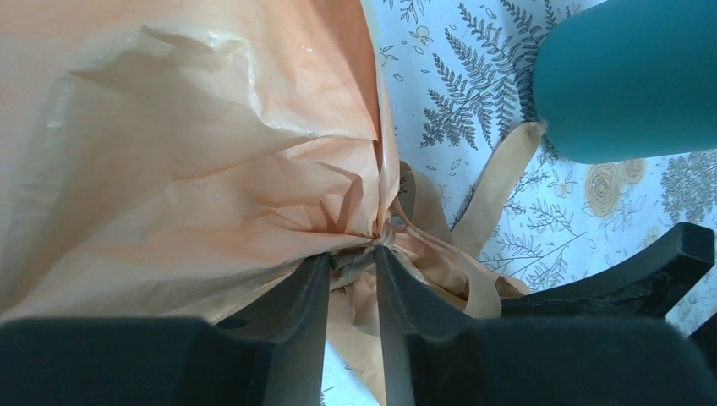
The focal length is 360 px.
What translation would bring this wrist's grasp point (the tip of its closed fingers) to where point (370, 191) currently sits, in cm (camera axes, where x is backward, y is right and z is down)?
(0.0, 0.6, -2.5)

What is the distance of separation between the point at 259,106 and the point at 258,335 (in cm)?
11.5

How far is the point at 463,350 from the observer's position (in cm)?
4.0

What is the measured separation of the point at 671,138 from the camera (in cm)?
18.8

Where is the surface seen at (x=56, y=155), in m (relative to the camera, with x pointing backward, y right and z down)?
(-0.138, -0.117, -0.020)

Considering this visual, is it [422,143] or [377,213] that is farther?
[422,143]

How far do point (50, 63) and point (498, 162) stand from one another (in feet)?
0.740

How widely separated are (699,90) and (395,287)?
17.5 centimetres

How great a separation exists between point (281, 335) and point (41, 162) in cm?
13.7

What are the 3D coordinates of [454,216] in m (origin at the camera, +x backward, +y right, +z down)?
(-0.217, 0.056, 0.005)

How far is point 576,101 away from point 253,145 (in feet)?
0.599

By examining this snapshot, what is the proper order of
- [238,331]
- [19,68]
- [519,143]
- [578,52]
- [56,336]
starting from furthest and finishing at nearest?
[519,143], [578,52], [19,68], [238,331], [56,336]

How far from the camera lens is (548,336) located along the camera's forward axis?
32 mm

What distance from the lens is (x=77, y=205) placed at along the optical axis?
0.144m

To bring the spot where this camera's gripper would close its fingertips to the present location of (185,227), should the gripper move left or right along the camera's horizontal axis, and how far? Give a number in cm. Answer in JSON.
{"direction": "left", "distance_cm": 7.3}

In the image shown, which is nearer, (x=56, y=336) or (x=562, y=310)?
(x=56, y=336)

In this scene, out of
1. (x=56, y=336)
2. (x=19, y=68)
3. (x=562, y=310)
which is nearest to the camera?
(x=56, y=336)

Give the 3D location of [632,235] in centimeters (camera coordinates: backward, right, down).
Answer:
(-29.0, 21.9, 2.3)

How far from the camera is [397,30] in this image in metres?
0.198

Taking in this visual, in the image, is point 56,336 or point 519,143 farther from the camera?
point 519,143

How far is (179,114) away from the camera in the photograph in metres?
0.154

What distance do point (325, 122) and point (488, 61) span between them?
5.12 inches

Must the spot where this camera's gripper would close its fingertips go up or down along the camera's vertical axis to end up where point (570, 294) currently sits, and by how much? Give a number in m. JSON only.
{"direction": "down", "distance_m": 0.022}

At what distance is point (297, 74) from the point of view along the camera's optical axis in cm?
15.6

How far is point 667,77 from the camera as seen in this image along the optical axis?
0.170 metres

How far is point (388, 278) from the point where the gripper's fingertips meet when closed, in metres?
0.045

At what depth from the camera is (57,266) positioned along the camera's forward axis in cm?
14.1
